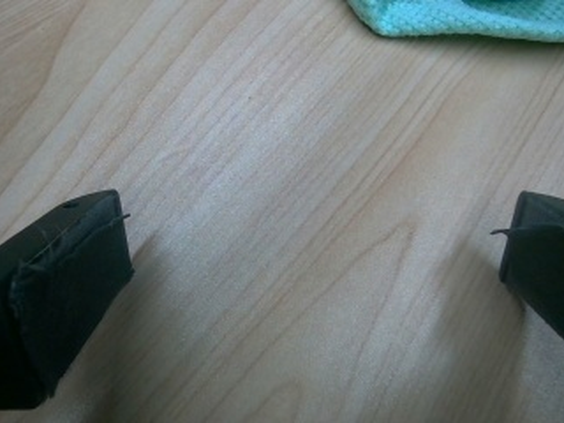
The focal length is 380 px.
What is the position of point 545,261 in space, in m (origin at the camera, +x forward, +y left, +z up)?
(0.073, -0.051, -0.010)

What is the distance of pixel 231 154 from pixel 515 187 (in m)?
0.081

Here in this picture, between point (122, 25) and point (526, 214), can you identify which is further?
point (122, 25)

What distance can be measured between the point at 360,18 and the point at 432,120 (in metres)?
0.045

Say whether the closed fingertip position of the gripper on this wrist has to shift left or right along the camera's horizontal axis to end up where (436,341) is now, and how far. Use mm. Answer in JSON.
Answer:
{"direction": "right", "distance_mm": 26}

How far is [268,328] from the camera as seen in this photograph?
0.092 m

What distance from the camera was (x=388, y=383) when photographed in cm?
8.8

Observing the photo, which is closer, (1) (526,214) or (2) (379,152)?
(1) (526,214)

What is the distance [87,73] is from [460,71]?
0.390 feet

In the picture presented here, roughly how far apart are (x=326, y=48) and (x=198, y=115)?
4.8 cm

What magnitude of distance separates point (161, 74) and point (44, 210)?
53 mm

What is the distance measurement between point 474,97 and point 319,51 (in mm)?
51

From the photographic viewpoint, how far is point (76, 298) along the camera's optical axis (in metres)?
0.068

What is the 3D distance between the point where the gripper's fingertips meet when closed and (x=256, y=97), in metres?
0.042

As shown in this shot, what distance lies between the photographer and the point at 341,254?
9.9 cm

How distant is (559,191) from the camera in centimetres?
10.6

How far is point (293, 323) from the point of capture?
9.2 cm

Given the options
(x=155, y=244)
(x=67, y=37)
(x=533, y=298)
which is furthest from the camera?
(x=67, y=37)

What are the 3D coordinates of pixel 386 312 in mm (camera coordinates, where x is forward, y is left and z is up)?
(93, -26, -25)

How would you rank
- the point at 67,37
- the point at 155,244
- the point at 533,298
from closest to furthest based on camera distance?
the point at 533,298
the point at 155,244
the point at 67,37

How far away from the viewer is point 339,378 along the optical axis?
8.8 centimetres

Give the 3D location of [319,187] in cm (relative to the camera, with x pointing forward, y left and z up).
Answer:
(10.6, -1.1, 0.7)

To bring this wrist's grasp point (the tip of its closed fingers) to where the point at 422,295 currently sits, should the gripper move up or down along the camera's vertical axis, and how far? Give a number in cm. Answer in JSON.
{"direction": "down", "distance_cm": 1.9}

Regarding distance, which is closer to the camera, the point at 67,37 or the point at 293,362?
the point at 293,362

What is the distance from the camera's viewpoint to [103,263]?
7.6 cm

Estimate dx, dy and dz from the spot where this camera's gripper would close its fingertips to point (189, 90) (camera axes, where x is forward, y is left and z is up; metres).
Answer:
(0.007, 0.040, 0.039)

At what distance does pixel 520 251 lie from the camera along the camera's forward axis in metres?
0.079
